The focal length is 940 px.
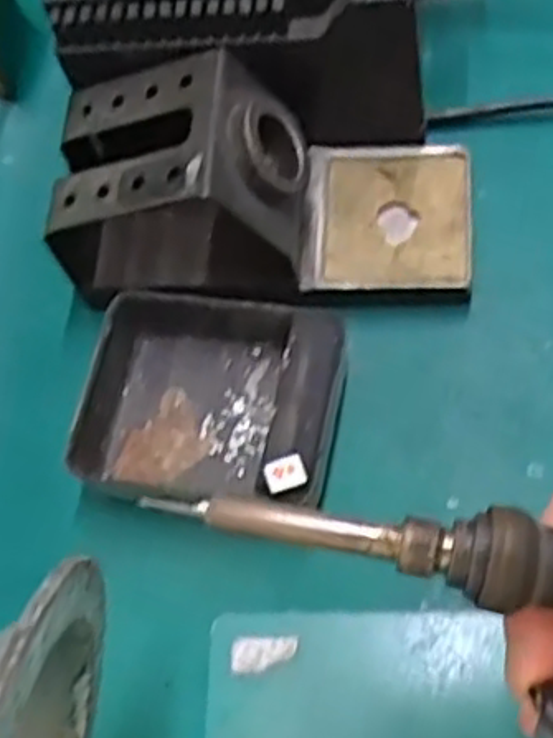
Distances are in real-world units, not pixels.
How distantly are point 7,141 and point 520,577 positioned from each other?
1.127ft

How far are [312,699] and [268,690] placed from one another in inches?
0.63

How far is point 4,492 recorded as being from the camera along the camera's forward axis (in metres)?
0.377

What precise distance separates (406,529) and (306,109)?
0.237 metres

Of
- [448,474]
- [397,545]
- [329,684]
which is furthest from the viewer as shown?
[448,474]

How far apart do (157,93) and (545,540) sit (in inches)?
9.79

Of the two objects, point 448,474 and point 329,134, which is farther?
point 329,134

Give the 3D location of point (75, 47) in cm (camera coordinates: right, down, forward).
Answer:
(-7.4, -12.0, 37.7)

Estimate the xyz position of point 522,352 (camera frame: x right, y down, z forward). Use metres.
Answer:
(0.098, -0.006, 0.368)

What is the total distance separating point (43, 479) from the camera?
14.81 inches

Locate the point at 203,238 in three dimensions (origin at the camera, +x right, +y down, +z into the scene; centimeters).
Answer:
(-3.0, -5.4, 40.9)

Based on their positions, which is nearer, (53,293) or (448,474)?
(448,474)

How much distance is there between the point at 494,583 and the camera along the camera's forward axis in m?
0.191

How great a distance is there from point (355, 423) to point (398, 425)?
17 mm

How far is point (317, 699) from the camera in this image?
315 millimetres

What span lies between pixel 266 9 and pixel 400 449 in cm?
16.8

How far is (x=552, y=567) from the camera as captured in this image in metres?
0.191

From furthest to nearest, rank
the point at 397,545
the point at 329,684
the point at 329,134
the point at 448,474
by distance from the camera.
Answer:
the point at 329,134 > the point at 448,474 > the point at 329,684 > the point at 397,545

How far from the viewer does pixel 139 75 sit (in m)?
0.381

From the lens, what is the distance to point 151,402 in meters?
0.385

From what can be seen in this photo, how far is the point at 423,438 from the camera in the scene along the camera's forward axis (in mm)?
356

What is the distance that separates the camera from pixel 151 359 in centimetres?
39.1

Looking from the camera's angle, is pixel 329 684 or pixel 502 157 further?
pixel 502 157
